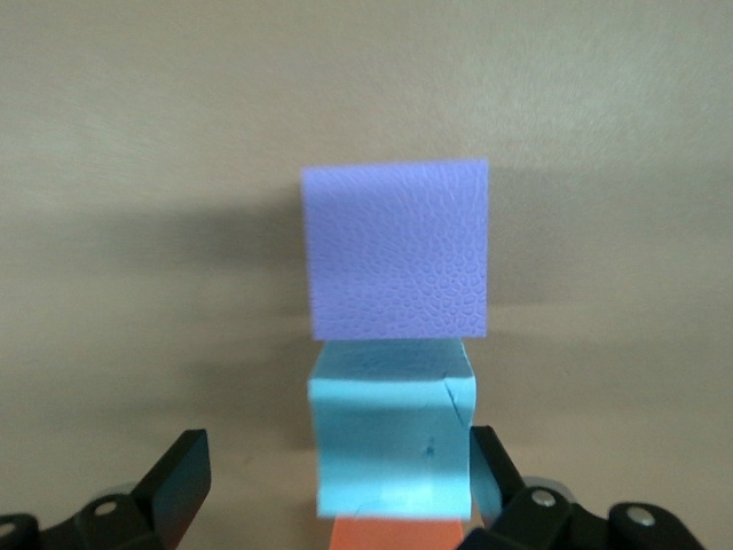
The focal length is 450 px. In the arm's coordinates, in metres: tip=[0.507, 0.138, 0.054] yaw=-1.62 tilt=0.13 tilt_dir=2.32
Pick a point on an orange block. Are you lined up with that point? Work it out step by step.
Orange block: at (362, 533)
Going straight down, the gripper lands at: (340, 438)
Error right in the picture ≈ 0.004 m
Error up in the picture ≈ -0.070 m
Picture right, in the arm's axes = (cos(yaw), sin(yaw)) = (cos(-1.62), sin(-1.62)) = (-0.049, -0.999)
Picture up, in the arm's axes = (-sin(yaw), cos(yaw)) = (0.999, -0.049)
Move = error right * picture right + error up * picture up = 0.004 * (-0.049, -0.999) + (-0.070) * (0.999, -0.049) = (-0.070, -0.001) m
New position = tip + move = (0.507, 0.138) + (-0.070, -0.001) = (0.437, 0.137) m
Length of the move = sqrt((-0.070)^2 + (-0.001)^2) = 0.070 m
Lined up (within 0.02 m)? 0.070 >= 0.02, so no
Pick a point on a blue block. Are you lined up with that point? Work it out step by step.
Blue block: at (393, 401)
Going straight down, the gripper lands at: (340, 438)
Error right in the picture ≈ 0.019 m
Error up in the picture ≈ 0.017 m
Picture right, in the arm's axes = (cos(yaw), sin(yaw)) = (cos(-1.62), sin(-1.62)) = (-0.049, -0.999)
Picture up, in the arm's axes = (-sin(yaw), cos(yaw)) = (0.999, -0.049)
Move = error right * picture right + error up * picture up = 0.019 * (-0.049, -0.999) + 0.017 * (0.999, -0.049) = (0.016, -0.020) m
New position = tip + move = (0.507, 0.138) + (0.016, -0.020) = (0.523, 0.118) m
Length of the move = sqrt(0.016^2 + (-0.020)^2) = 0.026 m
Lined up (within 0.02 m)? 0.026 >= 0.02, so no
